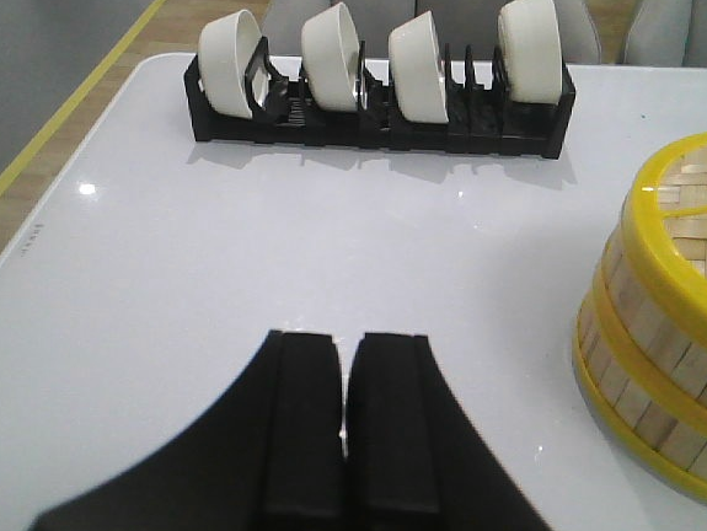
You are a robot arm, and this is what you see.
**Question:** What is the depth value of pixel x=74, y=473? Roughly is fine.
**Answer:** 39 cm.

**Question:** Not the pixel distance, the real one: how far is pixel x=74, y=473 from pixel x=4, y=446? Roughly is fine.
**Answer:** 6 cm.

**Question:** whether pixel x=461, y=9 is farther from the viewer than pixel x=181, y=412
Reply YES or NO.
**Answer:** YES.

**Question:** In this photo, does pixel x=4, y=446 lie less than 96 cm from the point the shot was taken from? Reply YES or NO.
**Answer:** YES.

